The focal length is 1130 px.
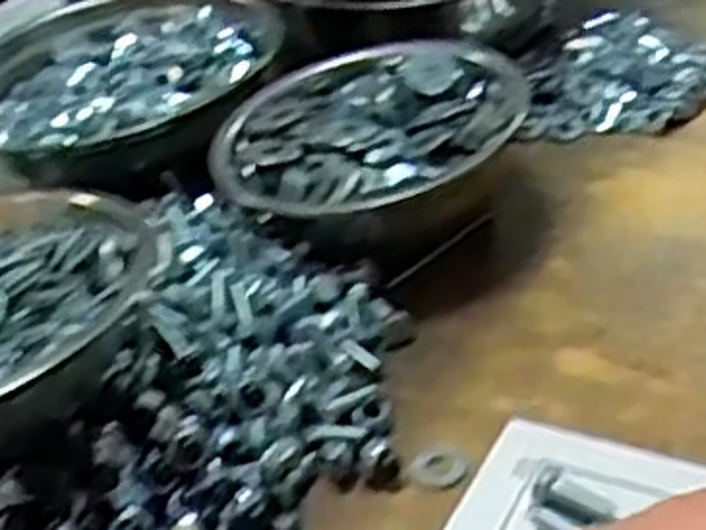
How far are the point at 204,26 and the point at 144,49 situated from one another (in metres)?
0.046

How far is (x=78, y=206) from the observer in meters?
0.529

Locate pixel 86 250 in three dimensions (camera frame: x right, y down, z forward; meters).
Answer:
(-0.119, -0.006, 0.506)

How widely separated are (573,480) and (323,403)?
5.30 inches

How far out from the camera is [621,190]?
65.4cm

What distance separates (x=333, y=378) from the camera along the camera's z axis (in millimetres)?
541

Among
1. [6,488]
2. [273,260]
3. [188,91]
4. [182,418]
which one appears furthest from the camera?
[188,91]

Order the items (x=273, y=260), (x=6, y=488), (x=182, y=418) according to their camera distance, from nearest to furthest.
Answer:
(x=6, y=488) < (x=182, y=418) < (x=273, y=260)

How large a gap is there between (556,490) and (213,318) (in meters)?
0.195

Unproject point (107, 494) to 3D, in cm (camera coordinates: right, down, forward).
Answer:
(-9.7, 9.0, 44.4)

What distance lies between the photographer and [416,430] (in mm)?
519

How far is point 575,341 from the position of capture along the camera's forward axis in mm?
551

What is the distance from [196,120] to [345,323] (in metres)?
0.209

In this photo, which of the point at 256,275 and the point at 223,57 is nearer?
the point at 256,275

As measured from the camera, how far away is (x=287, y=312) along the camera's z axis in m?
0.565

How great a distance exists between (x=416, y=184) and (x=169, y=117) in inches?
8.46

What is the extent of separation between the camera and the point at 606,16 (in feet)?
2.722

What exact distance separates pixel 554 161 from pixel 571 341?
0.559 feet

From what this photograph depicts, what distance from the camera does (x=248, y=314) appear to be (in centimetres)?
55.5

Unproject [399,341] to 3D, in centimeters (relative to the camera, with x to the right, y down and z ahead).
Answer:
(2.4, 3.9, 57.9)

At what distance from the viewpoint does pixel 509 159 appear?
2.257ft

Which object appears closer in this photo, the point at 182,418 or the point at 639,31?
the point at 182,418

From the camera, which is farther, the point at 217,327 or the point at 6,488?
the point at 217,327
